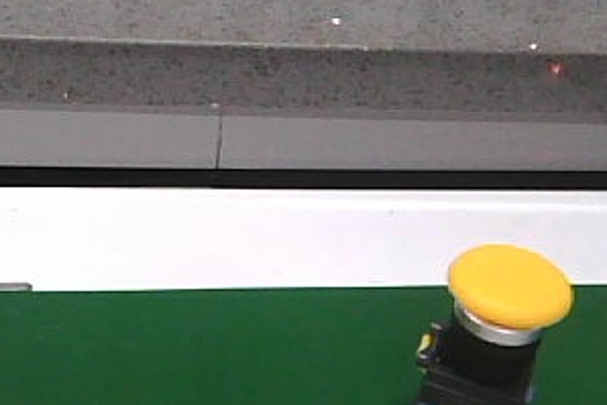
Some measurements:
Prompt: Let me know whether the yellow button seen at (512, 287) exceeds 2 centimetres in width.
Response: yes

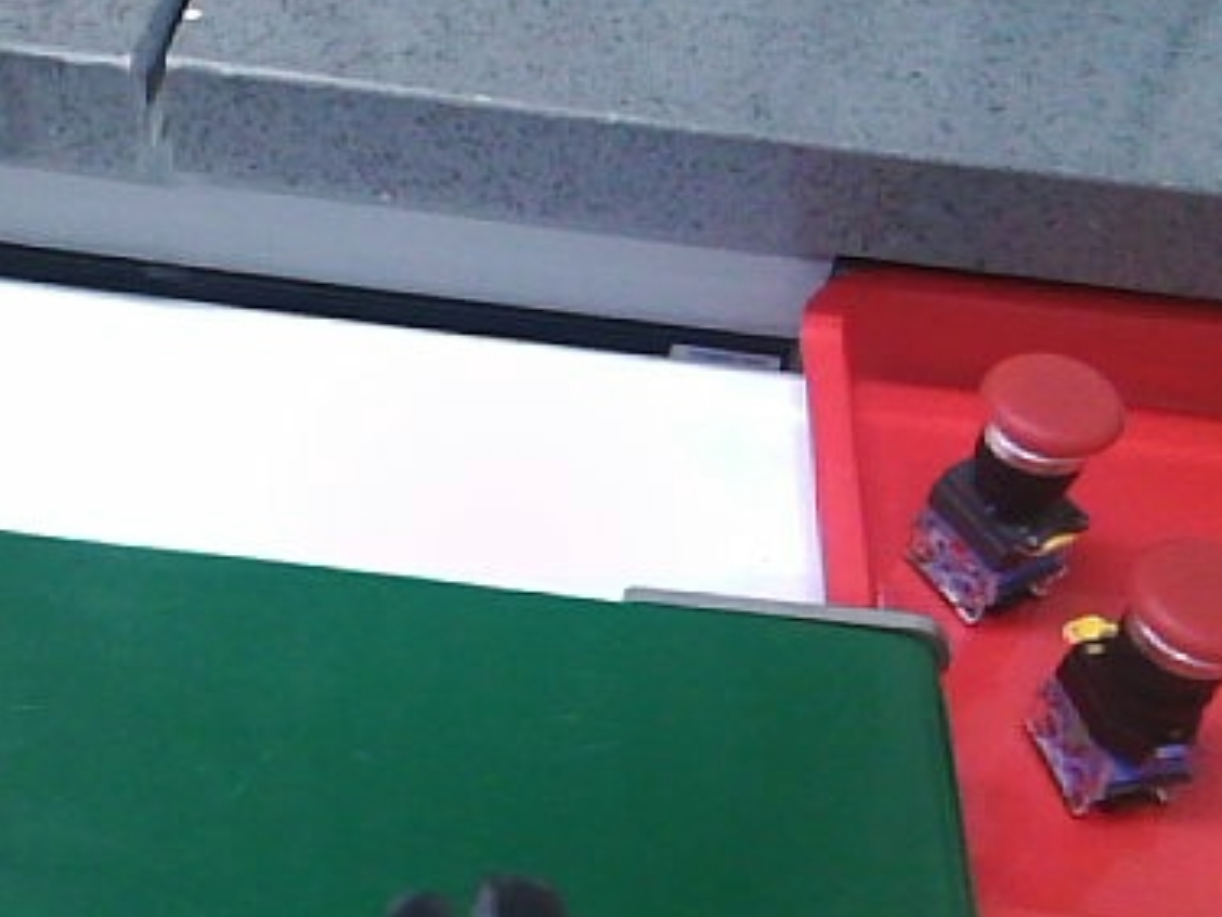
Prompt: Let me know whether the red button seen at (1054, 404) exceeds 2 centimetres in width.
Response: yes

